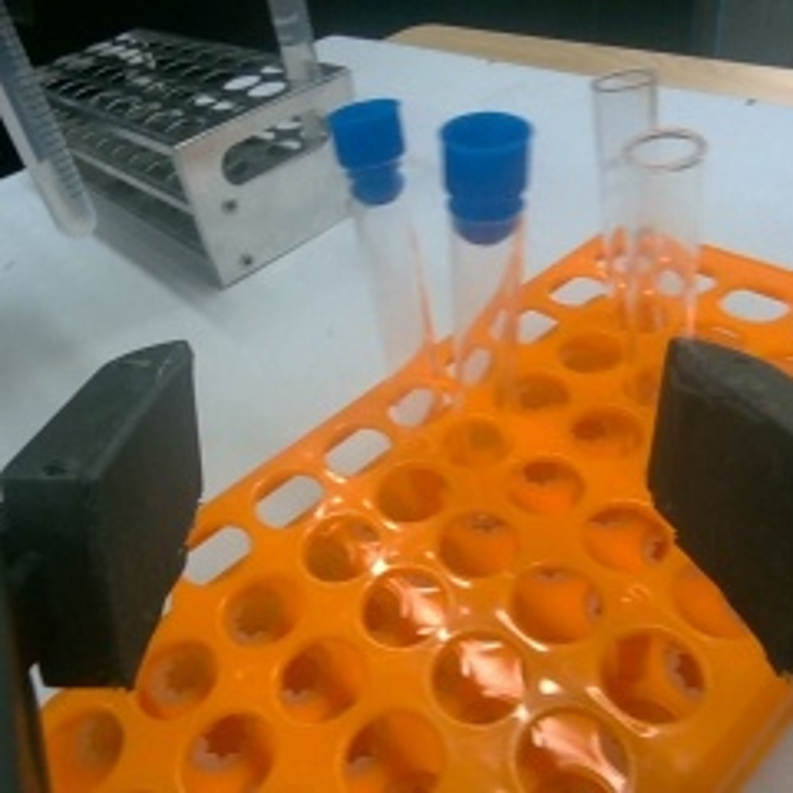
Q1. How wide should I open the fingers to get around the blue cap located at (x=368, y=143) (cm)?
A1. 1.4 centimeters

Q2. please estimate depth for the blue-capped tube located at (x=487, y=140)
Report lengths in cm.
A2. 12.5 centimeters

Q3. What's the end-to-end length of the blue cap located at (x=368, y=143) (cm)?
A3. 2.1 centimeters

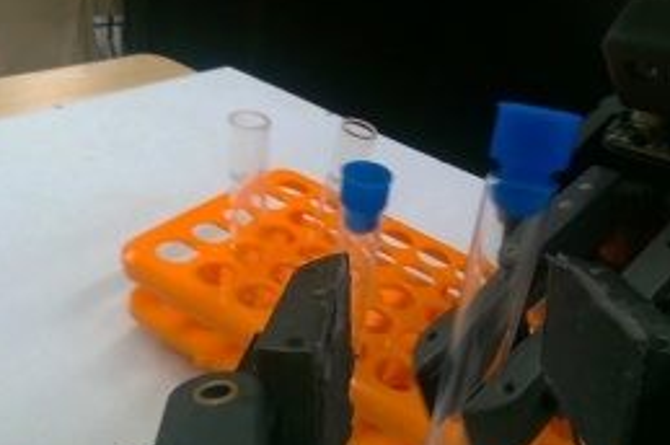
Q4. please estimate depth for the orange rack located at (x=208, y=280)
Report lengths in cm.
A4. 25.0 centimeters

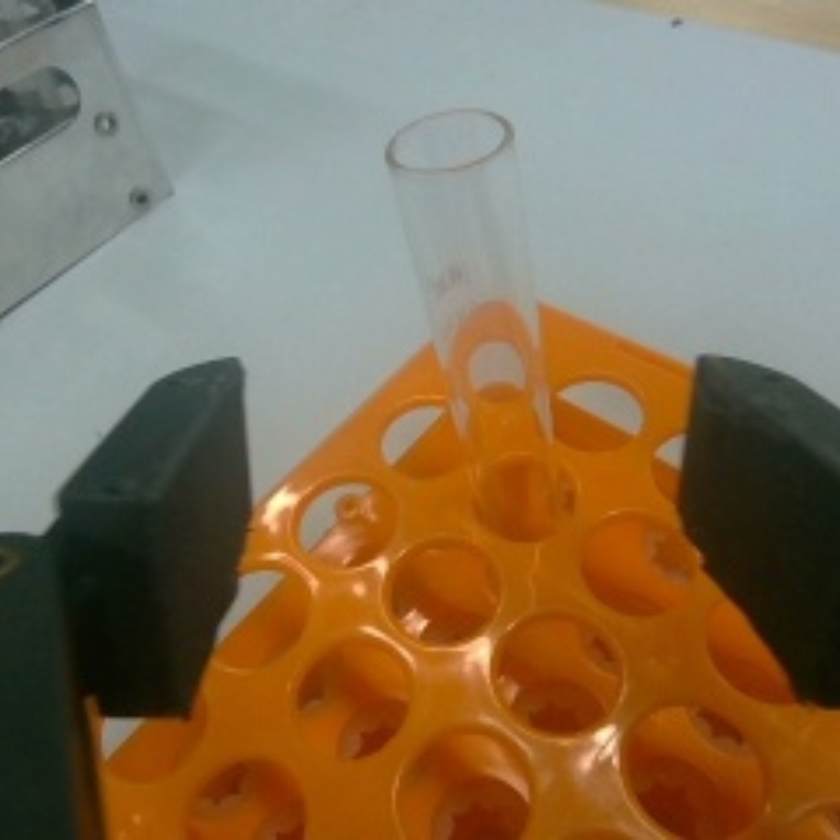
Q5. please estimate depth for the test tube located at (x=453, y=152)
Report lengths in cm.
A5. 9.1 centimeters

